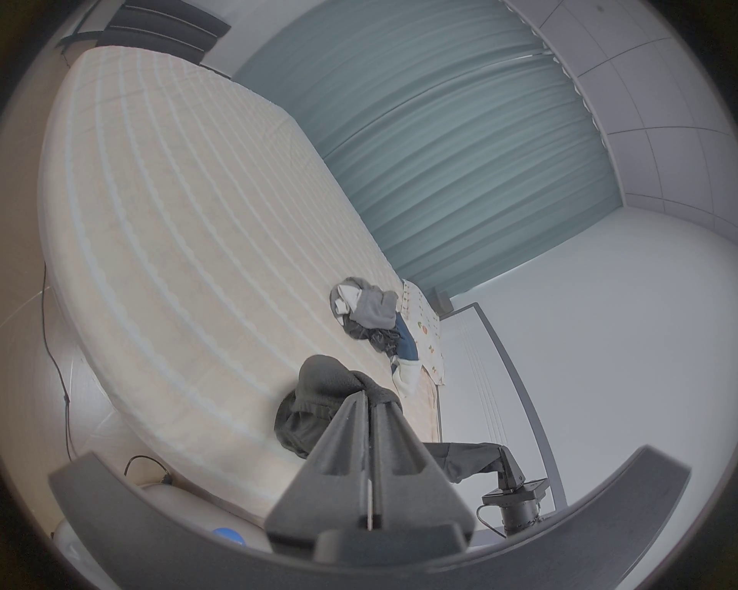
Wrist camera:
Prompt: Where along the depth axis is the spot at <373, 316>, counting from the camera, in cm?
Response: I'd say 58.3cm.

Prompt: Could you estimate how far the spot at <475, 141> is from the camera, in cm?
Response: Around 123.5cm.

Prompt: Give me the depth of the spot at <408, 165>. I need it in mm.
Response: Somewhere near 1435mm.

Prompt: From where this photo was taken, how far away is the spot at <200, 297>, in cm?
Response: It's about 26.6cm away.

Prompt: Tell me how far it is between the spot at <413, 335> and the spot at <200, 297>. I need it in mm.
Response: Straight line: 891mm.

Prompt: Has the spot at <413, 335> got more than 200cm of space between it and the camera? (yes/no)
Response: no

